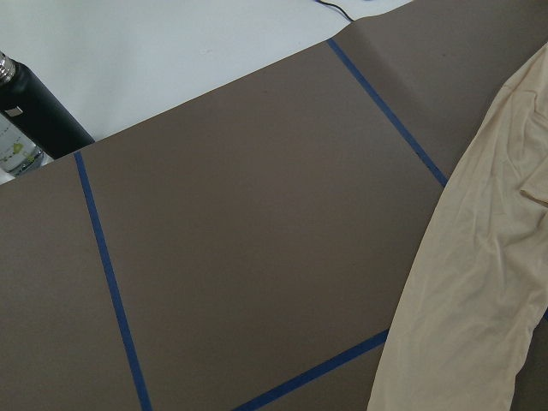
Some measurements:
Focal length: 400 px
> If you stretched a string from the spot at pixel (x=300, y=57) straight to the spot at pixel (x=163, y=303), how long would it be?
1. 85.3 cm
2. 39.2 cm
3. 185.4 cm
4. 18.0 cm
2. 39.2 cm
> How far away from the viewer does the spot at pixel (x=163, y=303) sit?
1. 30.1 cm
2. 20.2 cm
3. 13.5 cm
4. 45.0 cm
4. 45.0 cm
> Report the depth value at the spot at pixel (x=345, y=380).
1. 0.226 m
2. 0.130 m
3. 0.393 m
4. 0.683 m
3. 0.393 m
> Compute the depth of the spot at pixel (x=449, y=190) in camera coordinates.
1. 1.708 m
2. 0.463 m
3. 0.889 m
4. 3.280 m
2. 0.463 m
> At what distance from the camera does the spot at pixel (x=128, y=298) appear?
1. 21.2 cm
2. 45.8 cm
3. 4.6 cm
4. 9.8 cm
2. 45.8 cm
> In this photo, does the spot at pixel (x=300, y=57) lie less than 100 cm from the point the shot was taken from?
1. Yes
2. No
1. Yes
